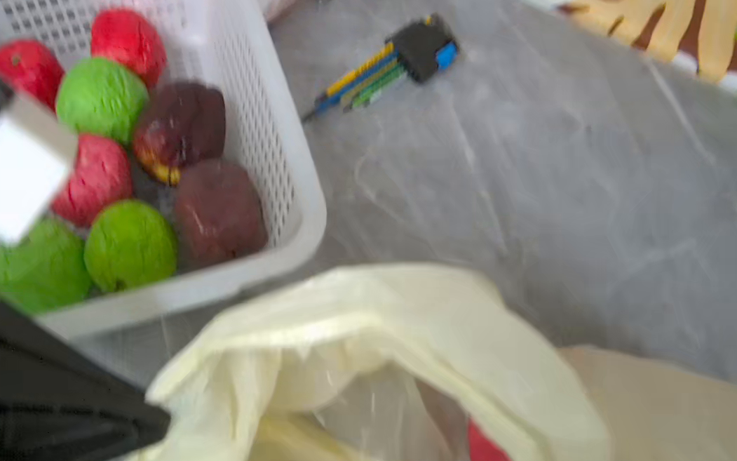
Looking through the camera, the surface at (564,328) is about 39 centimeters away.
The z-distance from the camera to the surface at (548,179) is 45 centimeters.
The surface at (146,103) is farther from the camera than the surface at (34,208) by 25 centimeters.
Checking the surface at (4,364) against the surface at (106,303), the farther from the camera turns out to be the surface at (106,303).
